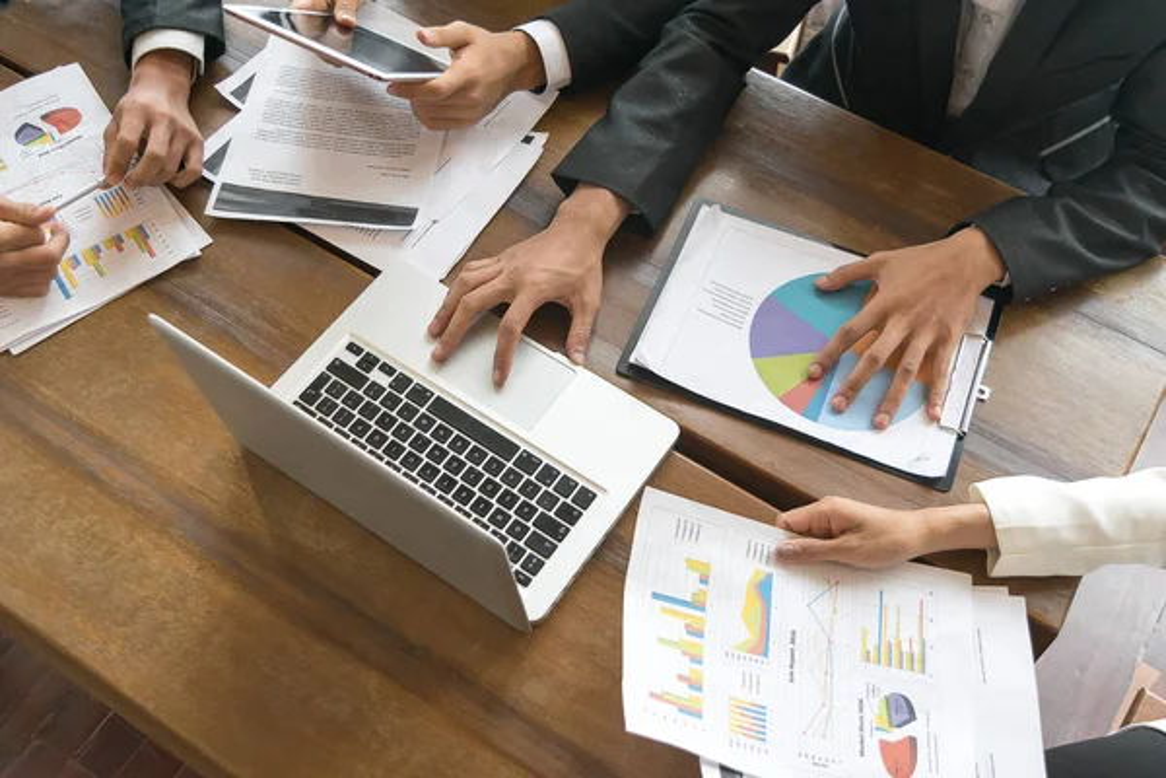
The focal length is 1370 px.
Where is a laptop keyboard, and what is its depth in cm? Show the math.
Pixel: (451, 456)
Edge pixels: (323, 370), (568, 533)
Size in pixels = √((568 - 323)² + (533 - 370)²) = 294 px
Real size ≈ 26.2 cm
Distance from the camera = focal length × real size / size in pixels = 1370 × 26.2 / 294 = 122.1 cm
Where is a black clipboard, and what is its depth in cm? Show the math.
Pixel: (784, 428)
Edge pixels: (648, 300), (966, 424)
Size in pixels = √((966 - 648)² + (424 - 300)²) = 341 px
Real size ≈ 32.2 cm
Distance from the camera = focal length × real size / size in pixels = 1370 × 32.2 / 341 = 129.4 cm
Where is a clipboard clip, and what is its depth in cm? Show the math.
Pixel: (966, 384)
Edge pixels: (955, 432), (980, 335)
Size in pixels = √((980 - 955)² + (432 - 335)²) = 100 px
Real size ≈ 9.5 cm
Distance from the camera = focal length × real size / size in pixels = 1370 × 9.5 / 100 = 130.2 cm
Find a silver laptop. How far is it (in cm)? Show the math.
Pixel: (445, 442)
Edge pixels: (150, 321), (624, 508)
Size in pixels = √((624 - 150)² + (508 - 321)²) = 510 px
Real size ≈ 45.3 cm
Distance from the camera = focal length × real size / size in pixels = 1370 × 45.3 / 510 = 121.7 cm
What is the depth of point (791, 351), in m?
1.31
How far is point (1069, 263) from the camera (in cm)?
133.6
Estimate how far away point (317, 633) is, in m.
1.15
